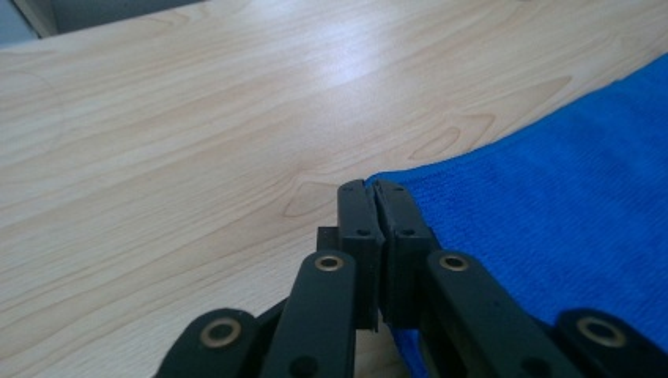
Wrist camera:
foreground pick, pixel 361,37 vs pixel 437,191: Pixel 437,191
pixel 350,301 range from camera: 6.1 centimeters
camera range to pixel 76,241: 13.8 centimeters
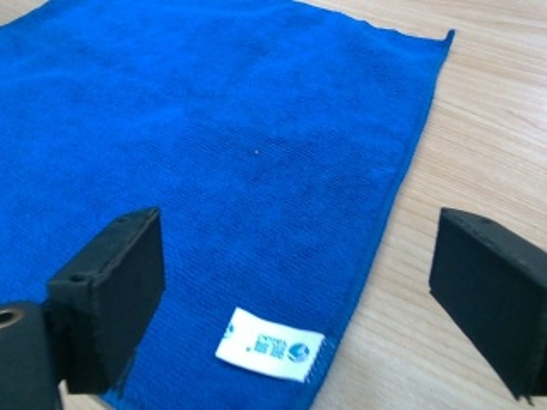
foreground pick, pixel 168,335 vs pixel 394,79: Pixel 168,335
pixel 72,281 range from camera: 6.3 centimeters
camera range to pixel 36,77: 23.7 centimeters
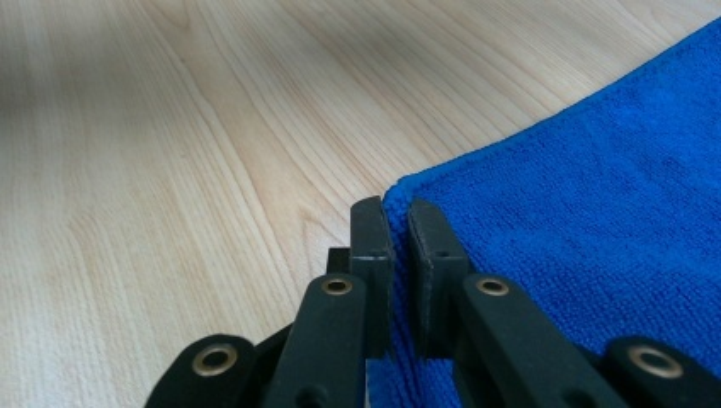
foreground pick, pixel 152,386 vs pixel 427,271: Pixel 427,271
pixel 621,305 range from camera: 10.2 centimeters
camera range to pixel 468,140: 16.1 centimeters
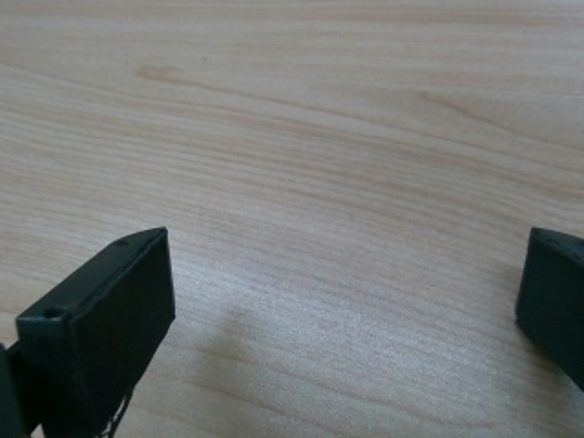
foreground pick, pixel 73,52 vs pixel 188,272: Pixel 188,272
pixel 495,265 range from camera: 10.4 centimeters
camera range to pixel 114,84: 17.0 centimeters
